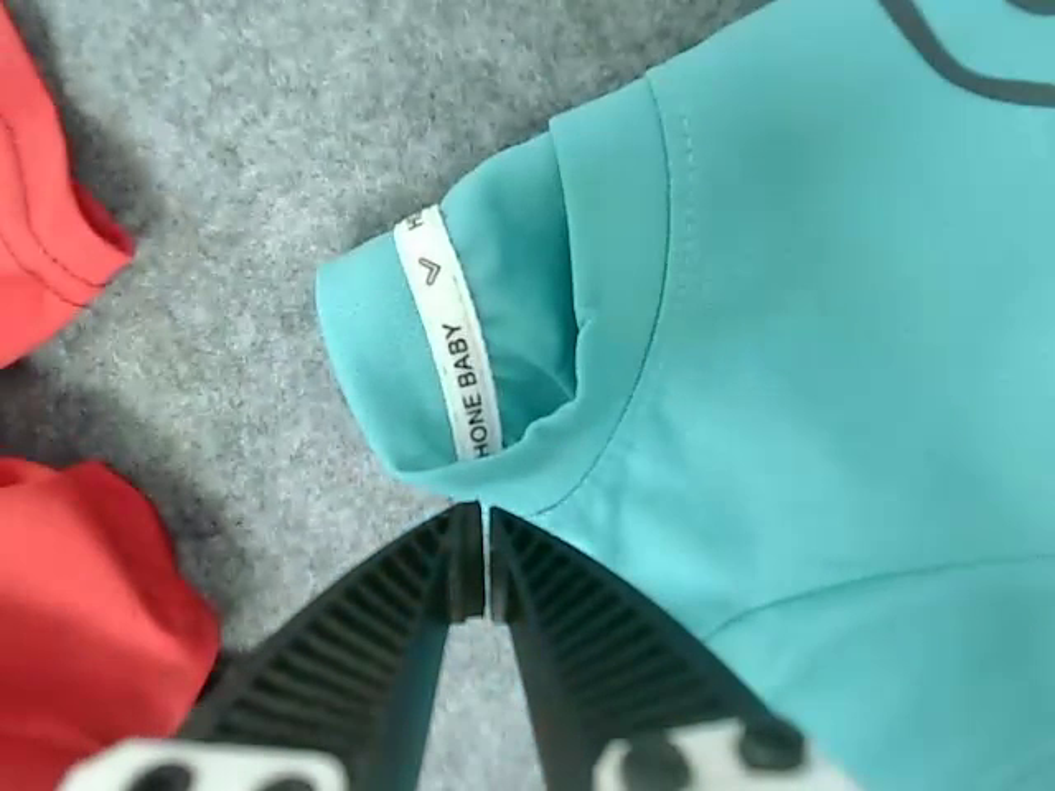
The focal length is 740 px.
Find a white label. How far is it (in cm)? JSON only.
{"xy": [450, 340], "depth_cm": 15.0}
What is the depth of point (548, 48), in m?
0.155
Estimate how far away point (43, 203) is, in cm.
15.2
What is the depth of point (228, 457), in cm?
17.8
